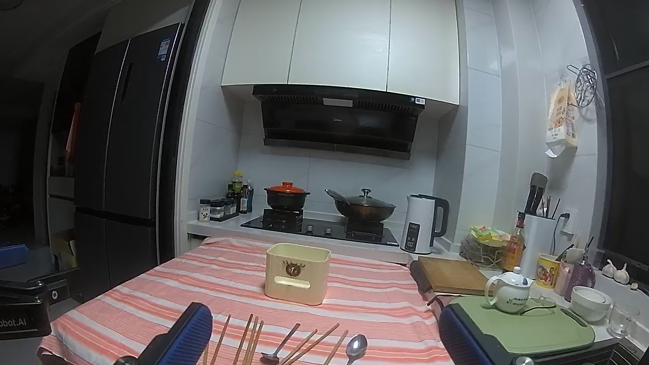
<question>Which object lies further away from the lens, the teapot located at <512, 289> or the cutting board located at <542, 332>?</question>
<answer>It's the teapot.</answer>
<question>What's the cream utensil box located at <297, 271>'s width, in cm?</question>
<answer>Somewhere near 16.5 centimeters.</answer>
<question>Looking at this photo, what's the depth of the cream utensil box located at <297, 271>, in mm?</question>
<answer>The depth is 706 millimeters.</answer>
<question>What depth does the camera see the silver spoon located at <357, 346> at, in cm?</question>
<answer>It's roughly 51.4 centimeters from the lens.</answer>
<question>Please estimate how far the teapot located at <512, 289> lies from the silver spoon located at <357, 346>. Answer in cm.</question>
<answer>39.4 centimeters</answer>
